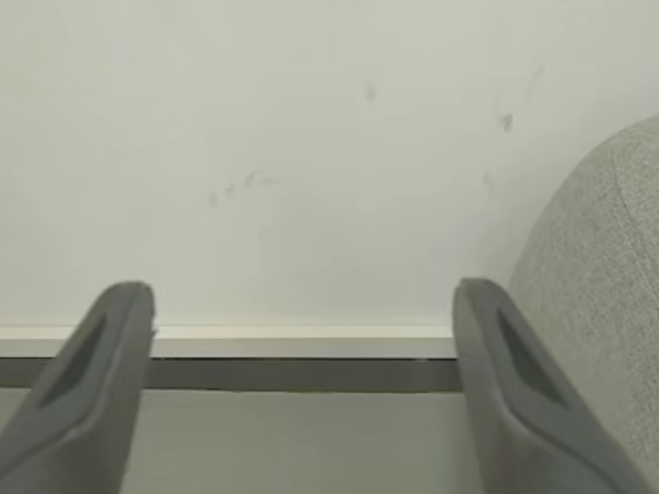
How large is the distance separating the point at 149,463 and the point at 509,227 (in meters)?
0.342

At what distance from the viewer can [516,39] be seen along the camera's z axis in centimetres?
47.3

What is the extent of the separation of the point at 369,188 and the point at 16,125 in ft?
0.832

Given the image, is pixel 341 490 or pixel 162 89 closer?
pixel 162 89

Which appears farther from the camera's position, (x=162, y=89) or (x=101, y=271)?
(x=101, y=271)

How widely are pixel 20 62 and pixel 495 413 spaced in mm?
501

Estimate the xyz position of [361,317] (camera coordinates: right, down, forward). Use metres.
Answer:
(0.025, 0.057, 0.605)

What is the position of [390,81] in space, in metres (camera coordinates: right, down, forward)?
(0.039, -0.107, 0.495)

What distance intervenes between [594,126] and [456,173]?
9.4 cm

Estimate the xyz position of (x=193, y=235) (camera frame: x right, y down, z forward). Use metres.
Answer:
(-0.104, -0.008, 0.576)

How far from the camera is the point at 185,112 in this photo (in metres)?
0.521

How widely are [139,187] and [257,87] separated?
12.1cm

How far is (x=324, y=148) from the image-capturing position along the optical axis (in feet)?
1.725

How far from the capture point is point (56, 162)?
551 millimetres

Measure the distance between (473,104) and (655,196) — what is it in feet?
0.707

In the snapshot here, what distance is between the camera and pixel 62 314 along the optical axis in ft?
2.078

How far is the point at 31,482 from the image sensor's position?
8.3 centimetres

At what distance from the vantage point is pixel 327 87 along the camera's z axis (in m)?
0.501

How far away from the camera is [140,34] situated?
494mm

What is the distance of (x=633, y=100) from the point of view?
1.596 feet
